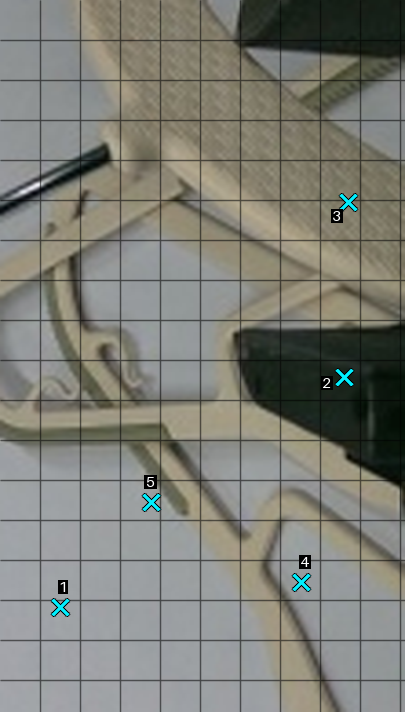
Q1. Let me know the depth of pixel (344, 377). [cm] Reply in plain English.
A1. I'd say 7.6cm.

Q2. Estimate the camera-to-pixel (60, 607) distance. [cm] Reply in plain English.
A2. It's roughly 30.4cm from the lens.

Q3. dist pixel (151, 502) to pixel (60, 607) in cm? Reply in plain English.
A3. 6.5cm or so.

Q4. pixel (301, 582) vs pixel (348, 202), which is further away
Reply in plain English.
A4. That's pixel (301, 582).

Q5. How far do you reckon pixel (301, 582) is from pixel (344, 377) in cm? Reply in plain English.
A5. I'd say 16.2cm.

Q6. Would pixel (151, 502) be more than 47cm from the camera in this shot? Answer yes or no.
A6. no

